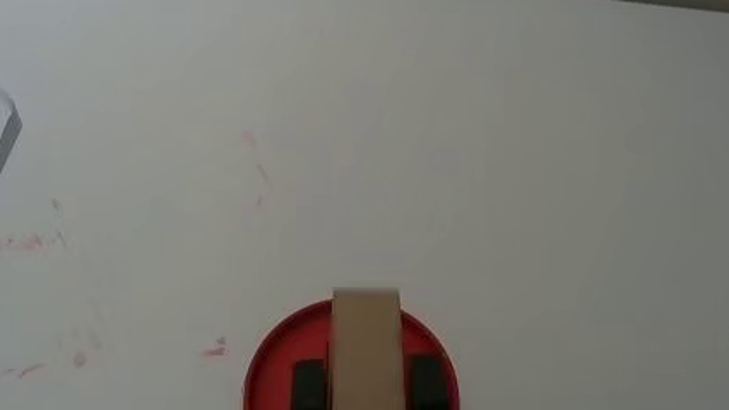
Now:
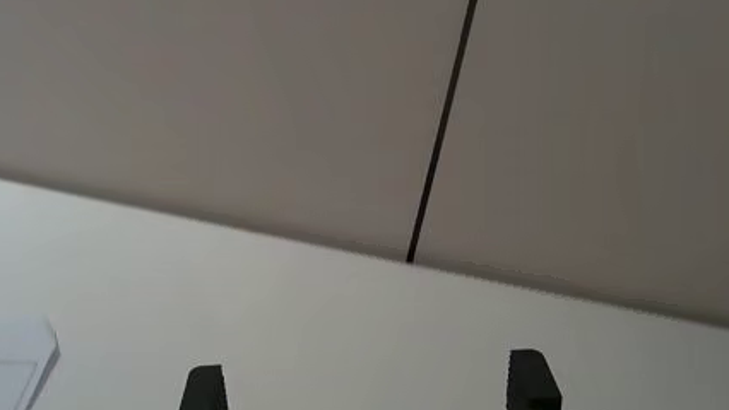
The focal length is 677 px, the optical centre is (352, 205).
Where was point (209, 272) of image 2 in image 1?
[199, 11]
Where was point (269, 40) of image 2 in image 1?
out of view
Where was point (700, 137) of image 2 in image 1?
out of view
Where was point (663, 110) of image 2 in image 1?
out of view
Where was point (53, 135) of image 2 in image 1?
out of view
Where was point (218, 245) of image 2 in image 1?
out of view
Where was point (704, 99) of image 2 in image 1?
out of view
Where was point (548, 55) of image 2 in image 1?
out of view
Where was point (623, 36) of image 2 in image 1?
out of view
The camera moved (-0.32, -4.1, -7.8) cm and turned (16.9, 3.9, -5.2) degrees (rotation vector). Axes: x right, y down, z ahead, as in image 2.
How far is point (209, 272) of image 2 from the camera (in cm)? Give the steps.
Same point in image 1: (199, 11)
Lens distortion: small
With the camera's turn undone = (199, 11) rotated by (-16.9, -3.9, 5.2) degrees = (166, 199)
Disparity in y = 199 - 272 = -73 px
Pixels from centre = 199 - 205 = -6 px
Depth = (focal length * move down - pixels from centre * move ahead) / disparity = (677 * (-4.1) - (-6) * (-7.8)) / (-73) = (-2775.7 - 46.8) / (-73) = -2822.5 / (-73) = 38.7 cm
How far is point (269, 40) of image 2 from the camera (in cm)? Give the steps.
Same point in image 1: out of view, so can't triangulate
Depth by eye ≈ 36.7 cm
